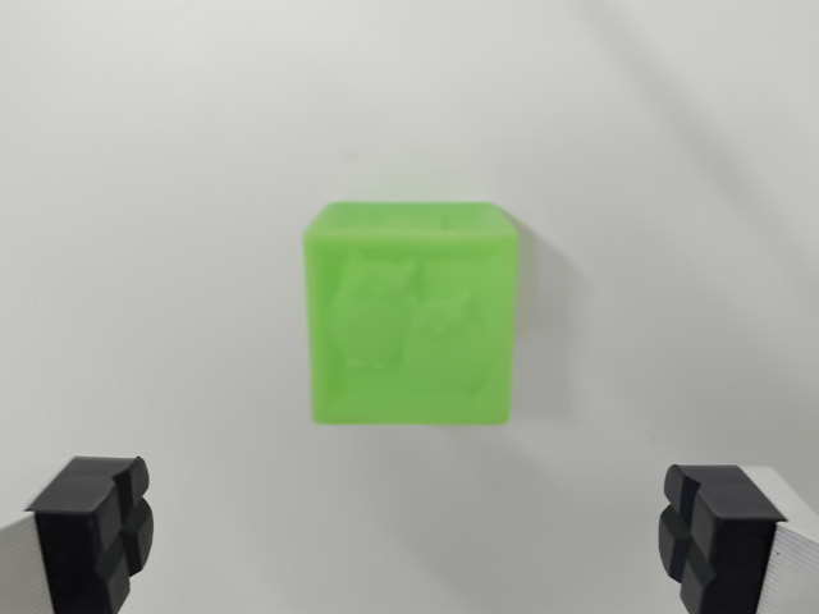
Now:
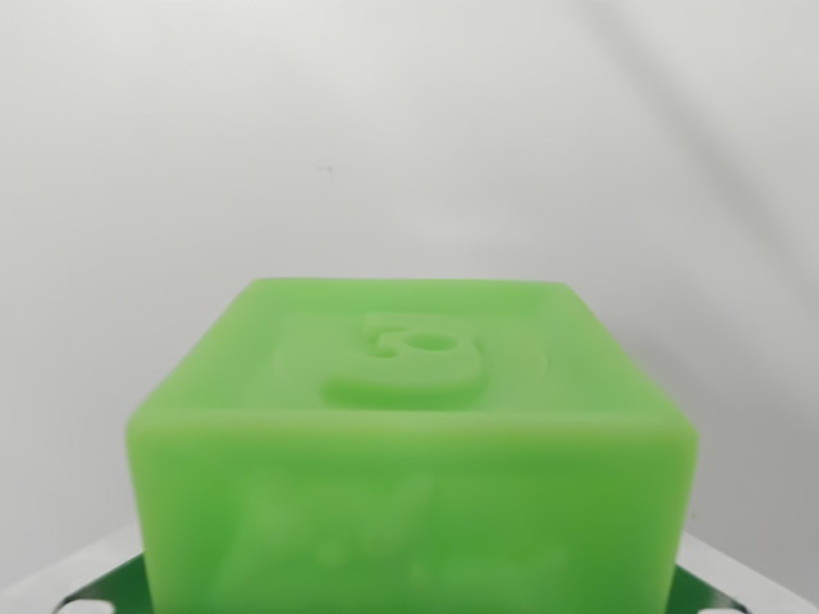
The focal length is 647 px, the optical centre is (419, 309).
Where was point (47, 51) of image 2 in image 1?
[131, 61]
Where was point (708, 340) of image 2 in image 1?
[658, 291]
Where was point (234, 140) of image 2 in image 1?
[278, 130]
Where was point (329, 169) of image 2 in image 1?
[353, 153]
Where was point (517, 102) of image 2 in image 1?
[502, 99]
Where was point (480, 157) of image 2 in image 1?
[473, 143]
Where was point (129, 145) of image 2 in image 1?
[195, 135]
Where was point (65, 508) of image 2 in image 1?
[137, 433]
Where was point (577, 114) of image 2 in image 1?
[549, 108]
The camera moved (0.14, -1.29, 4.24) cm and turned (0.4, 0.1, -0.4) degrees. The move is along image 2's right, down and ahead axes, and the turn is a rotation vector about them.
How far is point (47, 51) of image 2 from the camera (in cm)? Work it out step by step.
In image 1: (131, 61)
Lens distortion: small
Corrected for the turn = (131, 61) rotated by (-0.4, -0.1, 0.4) degrees = (132, 64)
Disparity in x = 132 - 47 = 85 px
Pixels from centre = 132 - 419 = -287 px
Depth = (focal length * move right - pixels from centre * move ahead) / disparity = (647 * 0.14 - (-287) * 4.24) / 85 = (90.58 - (-1216.88)) / 85 = 1307.46 / 85 = 15.4 cm
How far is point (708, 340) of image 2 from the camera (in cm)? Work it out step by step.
In image 1: (658, 291)
Lens distortion: small
Corrected for the turn = (658, 291) rotated by (-0.4, -0.1, 0.4) degrees = (657, 297)
Disparity in x = 657 - 708 = -51 px
Pixels from centre = 657 - 419 = 238 px
Depth = (focal length * move right - pixels from centre * move ahead) / disparity = (647 * 0.14 - 238 * 4.24) / (-51) = (90.58 - 1009.12) / (-51) = -918.54 / (-51) = 18.0 cm
